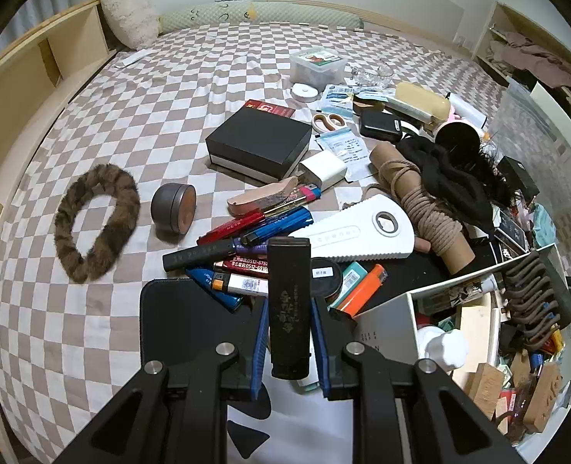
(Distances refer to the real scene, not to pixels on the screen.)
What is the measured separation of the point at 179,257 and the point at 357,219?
198mm

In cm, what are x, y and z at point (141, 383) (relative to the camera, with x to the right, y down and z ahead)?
(-4.4, 4.5, 5.1)

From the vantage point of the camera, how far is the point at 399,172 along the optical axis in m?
0.271

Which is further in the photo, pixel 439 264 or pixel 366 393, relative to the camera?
pixel 439 264

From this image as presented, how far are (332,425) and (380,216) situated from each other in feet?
0.769

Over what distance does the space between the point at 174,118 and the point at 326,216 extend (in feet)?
1.052

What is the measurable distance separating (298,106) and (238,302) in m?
0.351

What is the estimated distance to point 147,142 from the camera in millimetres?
325

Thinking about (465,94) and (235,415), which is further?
(465,94)

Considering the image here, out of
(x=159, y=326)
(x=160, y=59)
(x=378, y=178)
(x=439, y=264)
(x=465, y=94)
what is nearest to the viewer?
(x=159, y=326)

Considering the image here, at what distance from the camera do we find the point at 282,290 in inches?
4.14

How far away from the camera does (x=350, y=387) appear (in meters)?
0.058

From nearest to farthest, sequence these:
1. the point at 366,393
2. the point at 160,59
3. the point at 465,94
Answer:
the point at 366,393 < the point at 160,59 < the point at 465,94

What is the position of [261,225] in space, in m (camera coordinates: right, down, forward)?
(-0.025, -0.007, 0.250)

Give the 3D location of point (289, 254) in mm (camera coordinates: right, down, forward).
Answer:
(2, 10, 104)

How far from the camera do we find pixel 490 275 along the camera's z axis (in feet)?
0.467

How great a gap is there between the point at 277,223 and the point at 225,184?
100mm

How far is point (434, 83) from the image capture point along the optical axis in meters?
0.538

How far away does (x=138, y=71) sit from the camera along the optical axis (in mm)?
440

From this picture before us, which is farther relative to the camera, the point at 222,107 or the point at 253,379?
the point at 222,107

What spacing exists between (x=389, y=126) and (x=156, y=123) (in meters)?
0.412

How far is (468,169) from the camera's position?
292 mm

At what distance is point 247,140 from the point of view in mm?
279
